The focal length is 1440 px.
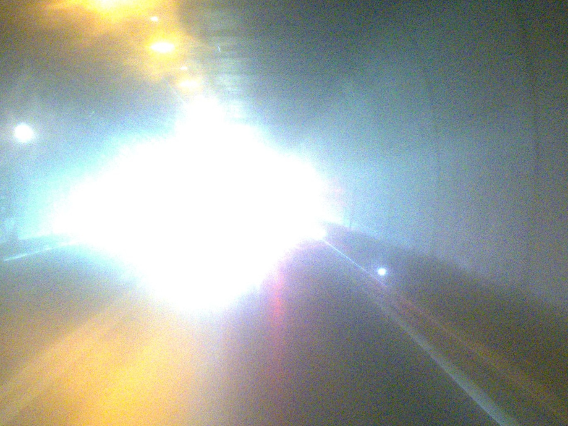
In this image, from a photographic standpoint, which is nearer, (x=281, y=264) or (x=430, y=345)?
(x=430, y=345)

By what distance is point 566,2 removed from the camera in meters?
15.7

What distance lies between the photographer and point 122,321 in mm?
16628

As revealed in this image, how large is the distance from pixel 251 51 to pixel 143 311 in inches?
748

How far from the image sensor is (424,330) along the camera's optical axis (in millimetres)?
15870

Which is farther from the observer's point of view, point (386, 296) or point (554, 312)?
point (386, 296)

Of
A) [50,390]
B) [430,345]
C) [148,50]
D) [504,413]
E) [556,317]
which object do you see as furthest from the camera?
[148,50]

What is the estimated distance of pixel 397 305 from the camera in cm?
1928

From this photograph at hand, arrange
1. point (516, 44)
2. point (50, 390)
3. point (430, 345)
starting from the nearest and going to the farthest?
point (50, 390)
point (430, 345)
point (516, 44)

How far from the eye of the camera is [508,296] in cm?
1841

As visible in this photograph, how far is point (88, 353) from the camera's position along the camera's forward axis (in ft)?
43.8

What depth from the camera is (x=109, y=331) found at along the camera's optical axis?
1550 cm

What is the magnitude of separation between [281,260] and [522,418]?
90.0ft

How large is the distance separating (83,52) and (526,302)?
20.7 m

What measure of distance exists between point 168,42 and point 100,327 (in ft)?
57.7

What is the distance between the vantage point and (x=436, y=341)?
48.3 ft

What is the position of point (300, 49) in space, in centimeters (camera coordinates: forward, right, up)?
(3614, 41, 408)

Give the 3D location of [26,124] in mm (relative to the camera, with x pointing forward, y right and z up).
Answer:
(40203, -7198, 2470)

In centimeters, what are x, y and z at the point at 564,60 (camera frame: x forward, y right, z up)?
(1629, 317, 172)

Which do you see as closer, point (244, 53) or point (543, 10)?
point (543, 10)

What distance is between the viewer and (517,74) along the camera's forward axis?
19.6 meters

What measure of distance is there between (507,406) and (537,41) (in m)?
8.23

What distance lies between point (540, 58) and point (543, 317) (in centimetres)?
365
